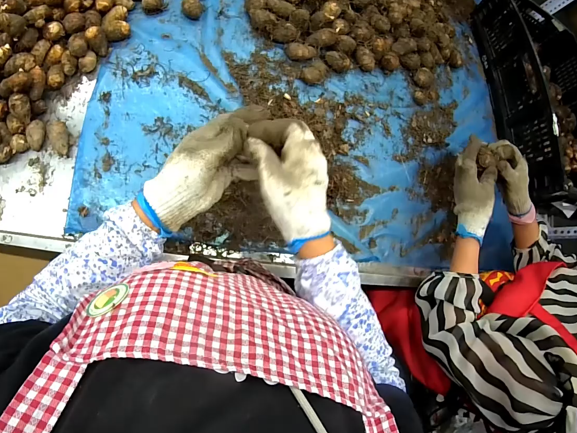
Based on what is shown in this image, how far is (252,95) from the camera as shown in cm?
55.0

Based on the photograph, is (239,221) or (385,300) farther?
(385,300)

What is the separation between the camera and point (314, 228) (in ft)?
1.093

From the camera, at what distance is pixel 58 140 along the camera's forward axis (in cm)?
42.8

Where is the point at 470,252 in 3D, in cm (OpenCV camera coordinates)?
(31.1, 5.1, 47.8)

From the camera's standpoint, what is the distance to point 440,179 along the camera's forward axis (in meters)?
0.637

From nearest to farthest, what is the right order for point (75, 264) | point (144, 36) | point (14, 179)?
point (75, 264)
point (14, 179)
point (144, 36)

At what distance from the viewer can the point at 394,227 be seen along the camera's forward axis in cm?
60.5

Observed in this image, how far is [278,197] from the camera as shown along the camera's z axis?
0.324m

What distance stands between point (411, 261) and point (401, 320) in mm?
127

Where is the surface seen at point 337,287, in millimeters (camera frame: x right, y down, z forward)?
(54, 75, 342)

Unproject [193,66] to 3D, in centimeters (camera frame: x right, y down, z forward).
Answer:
(-16.0, -27.8, 52.4)

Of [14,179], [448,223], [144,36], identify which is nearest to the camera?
[14,179]

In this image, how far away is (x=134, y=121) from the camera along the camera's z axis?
0.495 meters

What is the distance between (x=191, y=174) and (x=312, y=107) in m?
0.344

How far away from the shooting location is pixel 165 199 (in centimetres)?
31.3

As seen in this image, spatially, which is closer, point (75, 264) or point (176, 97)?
point (75, 264)

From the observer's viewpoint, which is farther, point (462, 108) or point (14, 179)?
point (462, 108)

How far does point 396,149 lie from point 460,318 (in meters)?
0.347

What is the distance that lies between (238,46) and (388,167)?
373 millimetres

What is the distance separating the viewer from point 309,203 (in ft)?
1.073

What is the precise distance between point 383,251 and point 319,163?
0.321 m

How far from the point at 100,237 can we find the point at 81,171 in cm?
24.4
